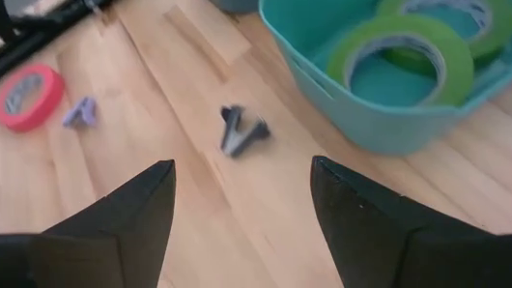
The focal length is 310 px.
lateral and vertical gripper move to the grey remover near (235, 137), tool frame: 0.9 cm to the right; 8.7 cm down.
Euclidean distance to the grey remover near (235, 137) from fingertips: 23.4 cm.
